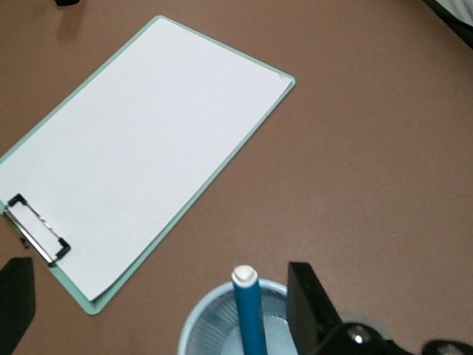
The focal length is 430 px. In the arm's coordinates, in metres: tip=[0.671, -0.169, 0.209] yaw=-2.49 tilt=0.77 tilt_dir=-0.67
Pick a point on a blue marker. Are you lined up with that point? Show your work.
Blue marker: pixel (252, 326)
Spot straight below the gripper: (237, 342)
Offset right in the image ≈ 0.018 m
Offset up in the image ≈ -0.001 m
Image right, in the arm's axes = (cos(yaw), sin(yaw)) = (cos(-2.49), sin(-2.49)) = (-0.795, -0.606)
Image up, in the arm's axes = (-sin(yaw), cos(yaw)) = (0.606, -0.795)
Move = offset right · image right + offset up · image up = 0.018 · (-0.795, -0.606) + (-0.001) · (0.606, -0.795) = (-0.015, -0.010) m
Target = tip + move = (0.671, -0.169) + (-0.015, -0.010) = (0.656, -0.179) m
Distance to move = √((-0.015)² + (-0.010)²) = 0.018 m
Lined up (within 0.02 m)? 0.018 < 0.02, so yes
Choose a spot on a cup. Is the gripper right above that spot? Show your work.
Cup: pixel (207, 341)
Spot straight below the gripper: (237, 342)
Offset right in the image ≈ -0.014 m
Offset up in the image ≈ -0.004 m
Image right, in the arm's axes = (cos(yaw), sin(yaw)) = (cos(-2.49), sin(-2.49)) = (-0.795, -0.606)
Image up, in the arm's axes = (-sin(yaw), cos(yaw)) = (0.606, -0.795)
Move = offset right · image right + offset up · image up = -0.014 · (-0.795, -0.606) + (-0.004) · (0.606, -0.795) = (0.009, 0.012) m
Target = tip + move = (0.671, -0.169) + (0.009, 0.012) = (0.680, -0.157) m
Distance to move = √(0.009² + 0.012²) = 0.015 m
Lined up (within 0.02 m)? 0.015 < 0.02, so yes
